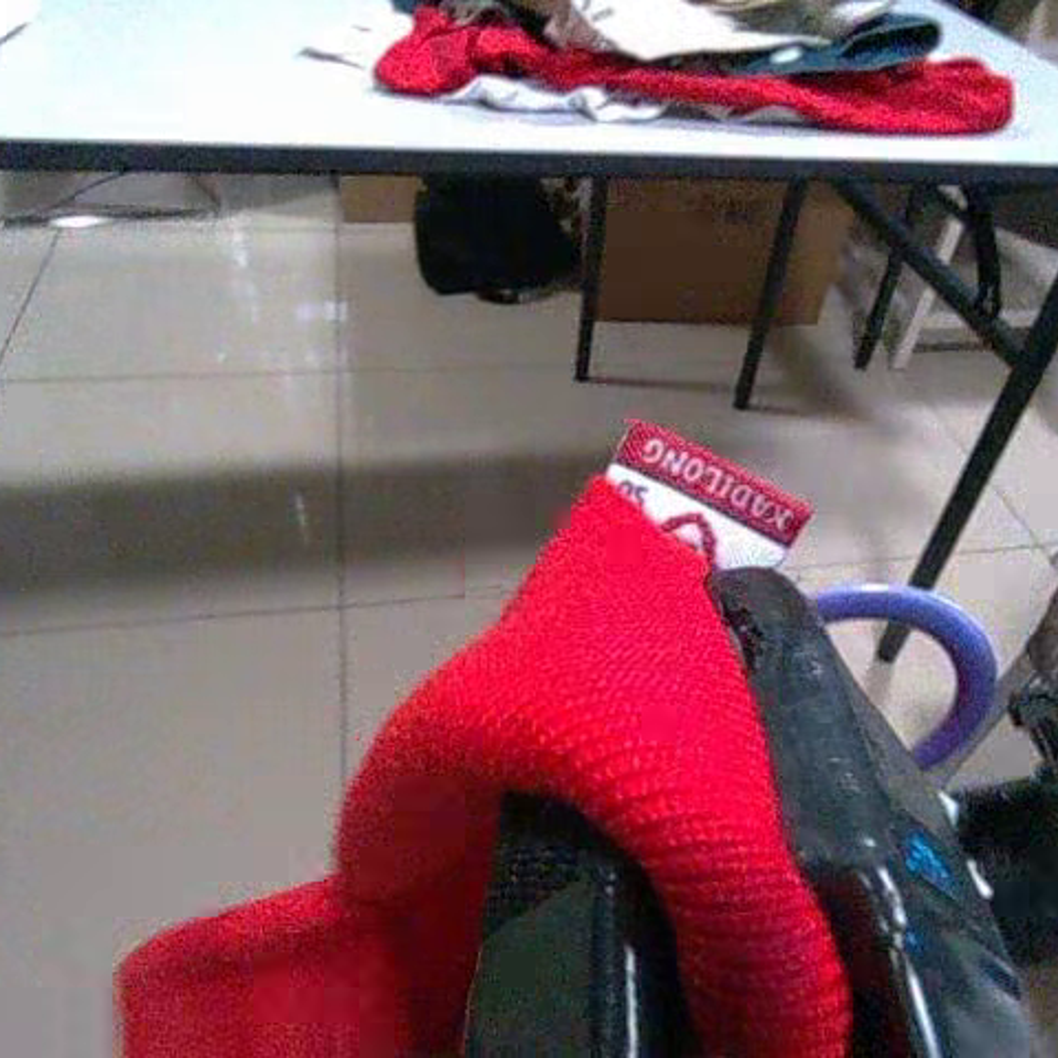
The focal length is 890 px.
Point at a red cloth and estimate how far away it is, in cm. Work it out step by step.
Pixel: (951, 98)
Endpoints: (390, 48), (1009, 108)
Apparent size = √((1009 - 390)² + (108 - 48)²) = 622 px
Actual size ≈ 50.3 cm
Depth = focal length × actual size / apparent size = 890 × 50.3 / 622 = 72.0 cm
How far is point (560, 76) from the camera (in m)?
0.65
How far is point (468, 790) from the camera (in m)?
0.07
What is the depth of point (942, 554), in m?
1.15
